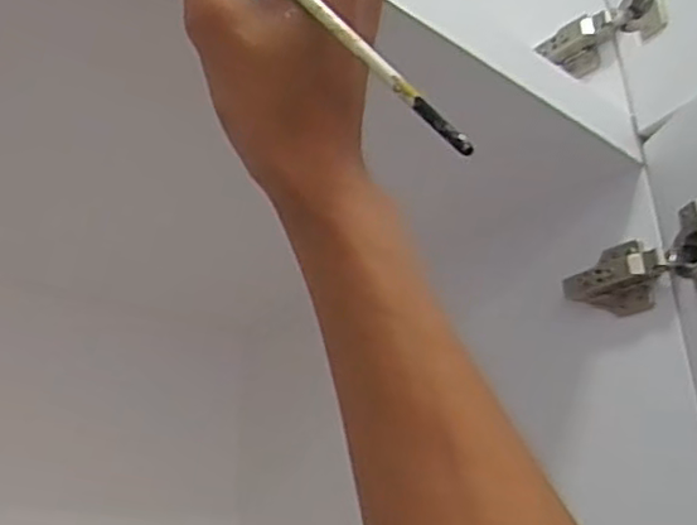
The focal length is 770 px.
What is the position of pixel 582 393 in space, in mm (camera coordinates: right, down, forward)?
(177, 99, 592)

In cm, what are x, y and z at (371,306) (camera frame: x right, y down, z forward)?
(0.8, 1.5, 26.9)

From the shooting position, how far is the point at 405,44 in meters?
0.707

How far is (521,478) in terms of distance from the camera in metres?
0.243

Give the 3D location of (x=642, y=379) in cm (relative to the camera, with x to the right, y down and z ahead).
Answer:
(20.8, 8.3, 55.7)

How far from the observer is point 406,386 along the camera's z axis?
0.844 ft

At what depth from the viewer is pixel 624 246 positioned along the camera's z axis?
0.587 meters

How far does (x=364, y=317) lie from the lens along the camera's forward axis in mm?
270

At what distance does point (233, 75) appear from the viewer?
0.949 feet

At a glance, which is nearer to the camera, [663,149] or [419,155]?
[663,149]

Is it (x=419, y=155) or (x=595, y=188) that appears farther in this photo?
(x=419, y=155)

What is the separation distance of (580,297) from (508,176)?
0.130 m

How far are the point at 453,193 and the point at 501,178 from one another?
0.045 meters

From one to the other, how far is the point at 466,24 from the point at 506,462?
1.808 feet

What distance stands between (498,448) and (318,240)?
0.096 m

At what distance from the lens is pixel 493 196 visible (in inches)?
26.66

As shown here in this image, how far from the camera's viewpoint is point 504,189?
0.672m

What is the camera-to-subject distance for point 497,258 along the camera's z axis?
2.194 feet

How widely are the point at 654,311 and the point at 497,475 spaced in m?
0.373

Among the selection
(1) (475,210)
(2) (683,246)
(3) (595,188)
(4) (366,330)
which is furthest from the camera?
(1) (475,210)

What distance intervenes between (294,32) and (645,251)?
37.1cm

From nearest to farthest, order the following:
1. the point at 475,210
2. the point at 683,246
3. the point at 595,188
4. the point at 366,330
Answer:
the point at 366,330 < the point at 683,246 < the point at 595,188 < the point at 475,210

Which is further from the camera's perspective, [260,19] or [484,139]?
[484,139]
